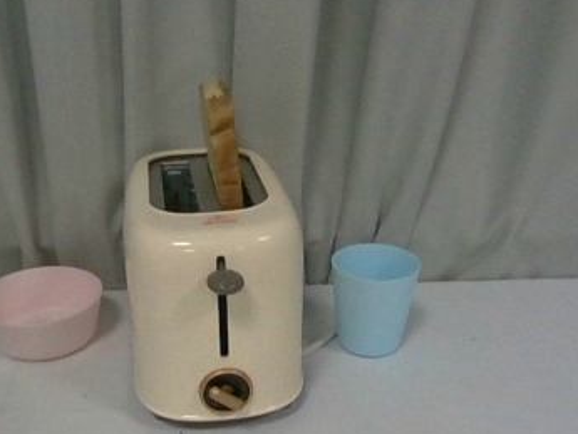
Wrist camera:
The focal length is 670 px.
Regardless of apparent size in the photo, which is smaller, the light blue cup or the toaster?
light blue cup

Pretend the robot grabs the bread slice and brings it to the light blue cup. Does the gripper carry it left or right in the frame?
right

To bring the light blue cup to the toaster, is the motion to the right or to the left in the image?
left

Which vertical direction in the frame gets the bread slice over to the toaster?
down

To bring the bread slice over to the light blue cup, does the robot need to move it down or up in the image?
down

